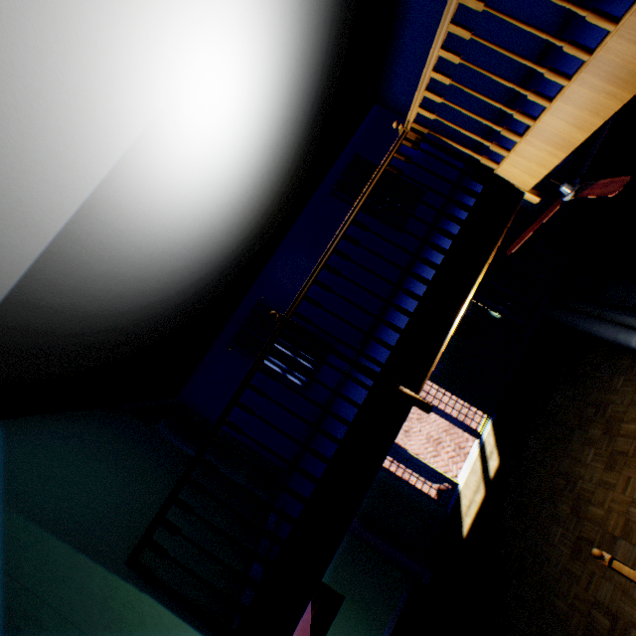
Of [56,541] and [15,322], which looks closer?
[56,541]

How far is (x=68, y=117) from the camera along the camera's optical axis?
2436 mm

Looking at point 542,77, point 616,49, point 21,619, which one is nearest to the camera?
point 21,619

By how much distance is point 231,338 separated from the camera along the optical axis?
7.94 metres

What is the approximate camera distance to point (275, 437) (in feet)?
24.6

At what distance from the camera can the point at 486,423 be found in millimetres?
7680

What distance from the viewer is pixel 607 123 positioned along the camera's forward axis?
346cm

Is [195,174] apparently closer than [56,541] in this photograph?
No

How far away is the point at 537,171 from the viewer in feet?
10.1

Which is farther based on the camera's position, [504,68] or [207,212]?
[504,68]

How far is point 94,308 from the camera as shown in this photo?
3732 mm

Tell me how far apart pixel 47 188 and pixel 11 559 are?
2.72m

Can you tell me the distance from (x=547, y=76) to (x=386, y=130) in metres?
7.68

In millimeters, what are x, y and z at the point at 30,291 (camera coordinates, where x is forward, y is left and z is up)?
(2910, 2633, 241)

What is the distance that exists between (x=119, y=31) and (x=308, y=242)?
6.16m

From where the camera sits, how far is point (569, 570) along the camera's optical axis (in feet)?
13.5

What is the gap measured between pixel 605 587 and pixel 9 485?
6.24 m

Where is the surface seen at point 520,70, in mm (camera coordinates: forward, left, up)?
(6699, -4260, 5223)

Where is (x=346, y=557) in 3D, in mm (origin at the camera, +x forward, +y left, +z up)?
(7008, -624, -5289)

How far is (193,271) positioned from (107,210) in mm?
2097

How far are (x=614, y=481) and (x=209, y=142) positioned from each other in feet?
22.5

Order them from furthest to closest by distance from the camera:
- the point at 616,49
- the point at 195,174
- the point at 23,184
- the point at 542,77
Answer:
the point at 542,77 → the point at 195,174 → the point at 23,184 → the point at 616,49

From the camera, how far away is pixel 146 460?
4297mm
